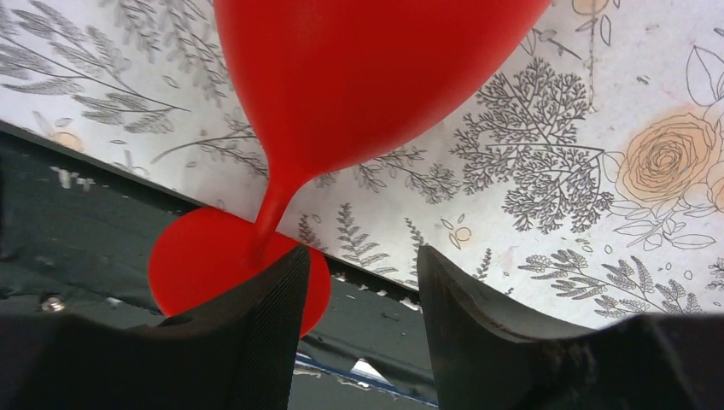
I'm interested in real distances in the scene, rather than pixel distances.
- est. distance the spot at (625, 267) to the spot at (86, 243): 26.1 cm.
- depth to the spot at (638, 124): 14.8 cm.
- less depth (the spot at (429, 155) vs the spot at (625, 267)): The spot at (429, 155).
- the spot at (86, 243) range from camera: 17.3 cm.
- the spot at (594, 75) observed depth: 14.0 cm.
